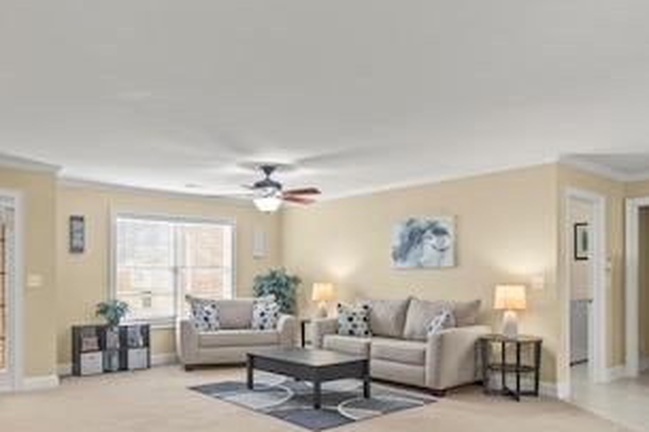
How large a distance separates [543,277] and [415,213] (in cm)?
187

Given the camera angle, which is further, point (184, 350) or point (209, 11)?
point (184, 350)

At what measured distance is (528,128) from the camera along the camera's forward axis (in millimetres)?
4949

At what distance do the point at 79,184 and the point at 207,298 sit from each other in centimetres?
226

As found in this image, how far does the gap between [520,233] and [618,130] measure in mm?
1583

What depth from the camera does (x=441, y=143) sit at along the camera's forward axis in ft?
17.8

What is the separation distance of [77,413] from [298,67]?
3541mm

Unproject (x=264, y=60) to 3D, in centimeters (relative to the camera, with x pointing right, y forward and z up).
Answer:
(-34, 342, 85)

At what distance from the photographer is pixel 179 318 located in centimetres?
781

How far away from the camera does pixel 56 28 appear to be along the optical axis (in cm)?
300

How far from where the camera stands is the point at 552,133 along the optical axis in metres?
5.08

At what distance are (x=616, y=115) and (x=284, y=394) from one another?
3.74 m

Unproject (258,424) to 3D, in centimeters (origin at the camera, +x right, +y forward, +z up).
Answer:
(-53, 457, -168)

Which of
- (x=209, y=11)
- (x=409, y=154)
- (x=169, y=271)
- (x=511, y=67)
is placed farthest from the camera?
(x=169, y=271)

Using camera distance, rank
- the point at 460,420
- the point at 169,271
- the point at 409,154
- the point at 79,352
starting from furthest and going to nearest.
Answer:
the point at 169,271
the point at 79,352
the point at 409,154
the point at 460,420

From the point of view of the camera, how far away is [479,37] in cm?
313

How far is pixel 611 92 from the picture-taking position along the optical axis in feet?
13.2

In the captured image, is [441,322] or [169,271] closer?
[441,322]

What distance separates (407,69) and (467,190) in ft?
11.7

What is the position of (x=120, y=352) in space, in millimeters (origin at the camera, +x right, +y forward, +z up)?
(-2584, 7229, -1734)

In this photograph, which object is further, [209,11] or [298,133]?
[298,133]

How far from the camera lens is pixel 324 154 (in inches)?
230

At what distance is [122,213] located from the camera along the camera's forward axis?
7.78 m
